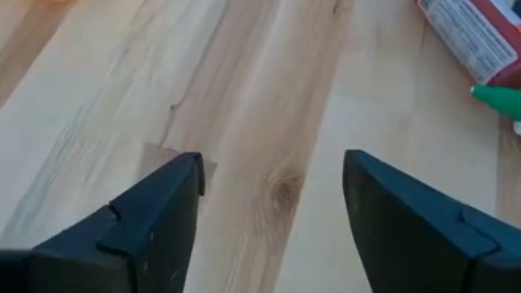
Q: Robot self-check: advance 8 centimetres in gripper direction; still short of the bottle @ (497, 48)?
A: Yes.
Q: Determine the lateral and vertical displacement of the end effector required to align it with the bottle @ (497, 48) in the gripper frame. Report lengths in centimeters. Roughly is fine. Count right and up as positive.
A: [+12, +1]
